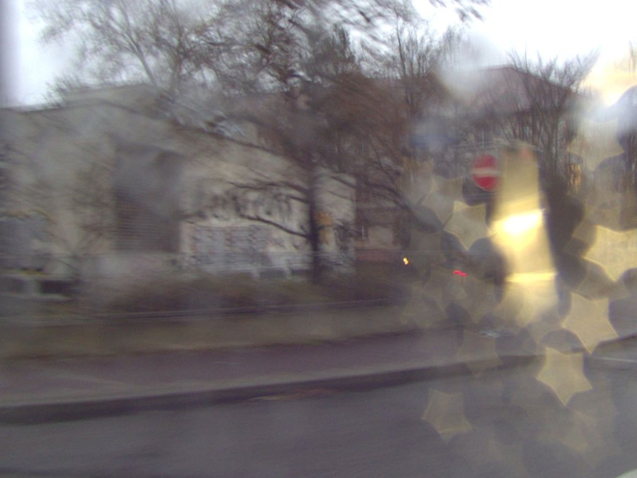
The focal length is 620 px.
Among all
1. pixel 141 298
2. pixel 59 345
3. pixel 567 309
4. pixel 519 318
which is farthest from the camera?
pixel 567 309

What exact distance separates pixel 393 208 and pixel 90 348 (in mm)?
6841

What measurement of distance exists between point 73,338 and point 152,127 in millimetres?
3451

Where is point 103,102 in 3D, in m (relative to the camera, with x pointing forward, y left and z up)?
(16.15, 5.52, 3.37)

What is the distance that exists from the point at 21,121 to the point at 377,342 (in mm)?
12867

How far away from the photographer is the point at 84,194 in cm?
1630

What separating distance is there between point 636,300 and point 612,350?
7716 millimetres

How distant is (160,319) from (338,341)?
8.73 ft

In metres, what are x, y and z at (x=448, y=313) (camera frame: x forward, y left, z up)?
(11.21, -2.37, -1.30)

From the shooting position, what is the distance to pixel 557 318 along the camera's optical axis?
13.0 metres

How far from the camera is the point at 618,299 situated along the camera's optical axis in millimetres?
16464

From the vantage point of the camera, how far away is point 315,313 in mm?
9527

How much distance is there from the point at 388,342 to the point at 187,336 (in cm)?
297

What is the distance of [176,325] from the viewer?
850 cm

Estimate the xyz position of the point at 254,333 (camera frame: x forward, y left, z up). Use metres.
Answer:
(8.99, 0.93, -1.32)

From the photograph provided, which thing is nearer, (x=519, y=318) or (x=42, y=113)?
(x=519, y=318)

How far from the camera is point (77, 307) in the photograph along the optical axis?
8.56 metres

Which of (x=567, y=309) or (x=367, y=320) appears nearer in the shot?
(x=367, y=320)

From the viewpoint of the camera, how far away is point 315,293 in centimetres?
1089

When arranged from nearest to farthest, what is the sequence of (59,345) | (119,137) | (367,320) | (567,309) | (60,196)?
1. (59,345)
2. (367,320)
3. (119,137)
4. (567,309)
5. (60,196)

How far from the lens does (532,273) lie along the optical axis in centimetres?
1388

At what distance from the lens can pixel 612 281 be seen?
21676mm

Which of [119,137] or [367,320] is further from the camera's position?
[119,137]
